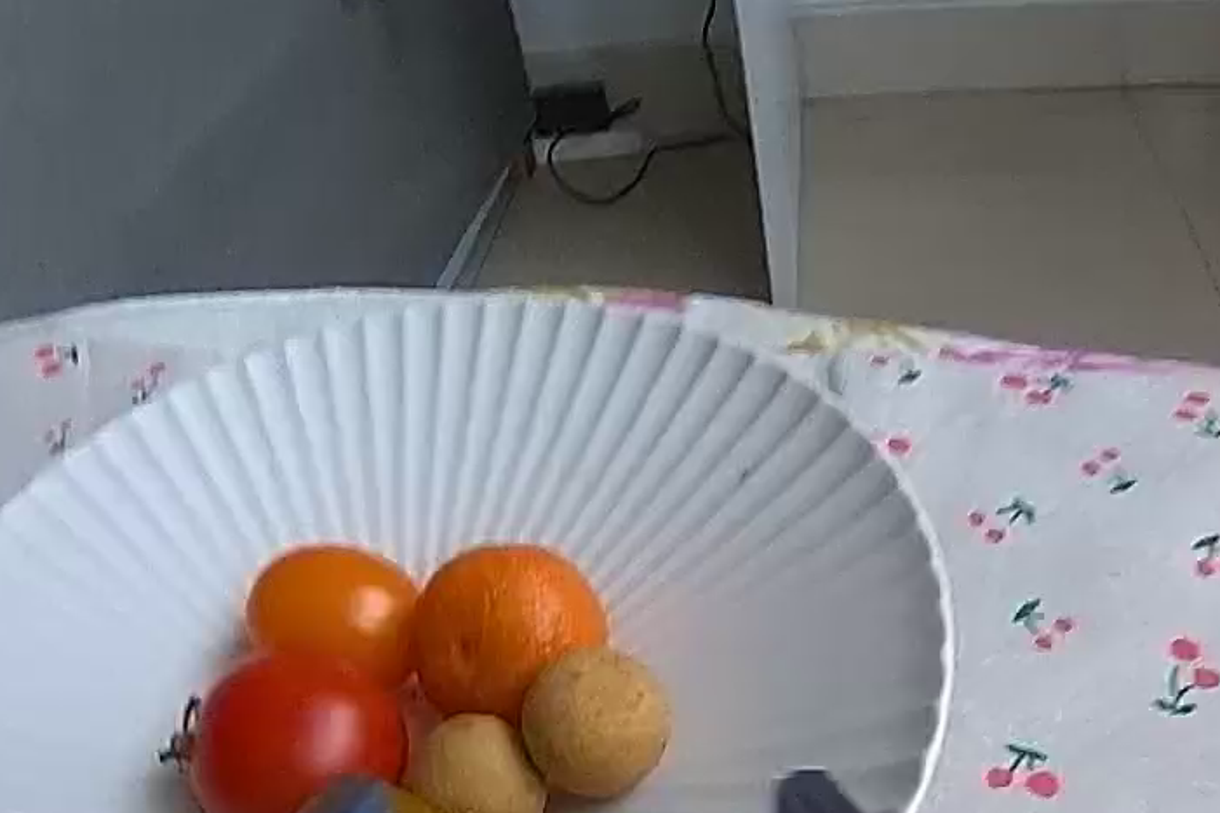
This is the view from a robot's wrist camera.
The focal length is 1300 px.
Question: If the red tomato @ x=288, y=728 slides left in the image, does the sideways gap between it and the small round tan-yellow fruit @ x=596, y=712 get smaller?
A) yes
B) no
Answer: B

Question: To swap the small round tan-yellow fruit @ x=596, y=712 and the red tomato @ x=288, y=728, which way should someone at the camera slide the small round tan-yellow fruit @ x=596, y=712, right or left?
A) right
B) left
Answer: B

